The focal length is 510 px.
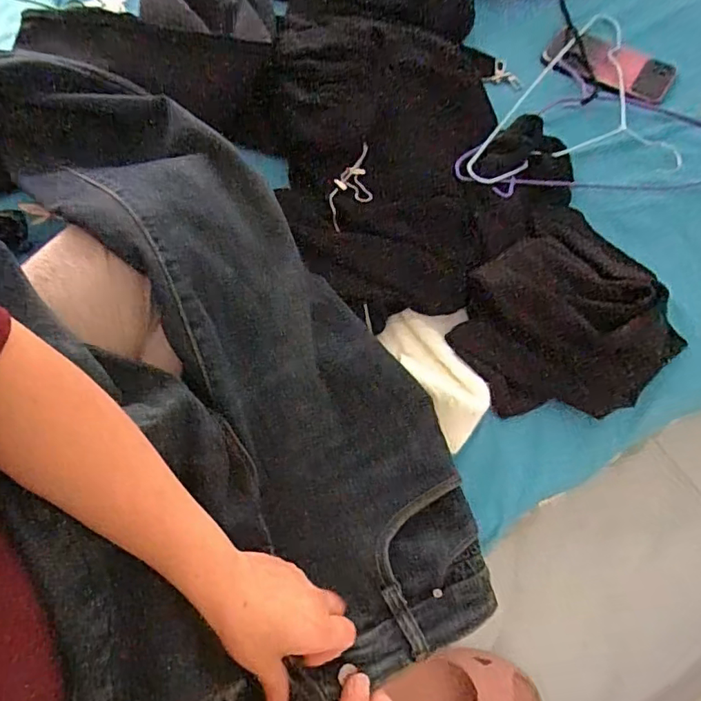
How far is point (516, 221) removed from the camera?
1.985ft

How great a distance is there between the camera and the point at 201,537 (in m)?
0.331

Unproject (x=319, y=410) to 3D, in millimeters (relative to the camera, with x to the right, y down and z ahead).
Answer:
(-33, 58, 486)

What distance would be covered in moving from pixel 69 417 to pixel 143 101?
446mm

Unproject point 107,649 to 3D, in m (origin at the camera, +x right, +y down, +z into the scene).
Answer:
(-0.162, 0.199, 0.313)

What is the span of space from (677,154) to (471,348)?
366 mm

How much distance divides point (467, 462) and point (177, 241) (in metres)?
0.361

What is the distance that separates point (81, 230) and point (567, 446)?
1.732ft

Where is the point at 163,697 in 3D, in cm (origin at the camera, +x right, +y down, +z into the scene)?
(-13.1, 24.3, 33.4)

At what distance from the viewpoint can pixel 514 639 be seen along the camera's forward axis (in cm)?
106.2

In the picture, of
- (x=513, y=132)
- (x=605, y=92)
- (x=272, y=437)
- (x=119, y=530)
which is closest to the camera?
(x=119, y=530)

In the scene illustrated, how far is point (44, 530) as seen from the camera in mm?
286

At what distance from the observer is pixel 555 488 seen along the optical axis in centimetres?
55.8

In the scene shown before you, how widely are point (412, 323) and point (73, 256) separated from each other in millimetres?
355

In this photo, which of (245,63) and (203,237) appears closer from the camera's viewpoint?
(203,237)

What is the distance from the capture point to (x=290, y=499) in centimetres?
44.9

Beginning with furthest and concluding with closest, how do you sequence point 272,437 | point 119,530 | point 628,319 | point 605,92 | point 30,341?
point 605,92
point 628,319
point 272,437
point 119,530
point 30,341

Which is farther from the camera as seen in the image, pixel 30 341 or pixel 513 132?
pixel 513 132

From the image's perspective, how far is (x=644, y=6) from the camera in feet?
2.626

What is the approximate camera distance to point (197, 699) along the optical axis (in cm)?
34.9

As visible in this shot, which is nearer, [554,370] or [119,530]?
[119,530]

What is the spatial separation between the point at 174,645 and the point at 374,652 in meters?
0.162

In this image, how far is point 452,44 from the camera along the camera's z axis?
2.404 ft
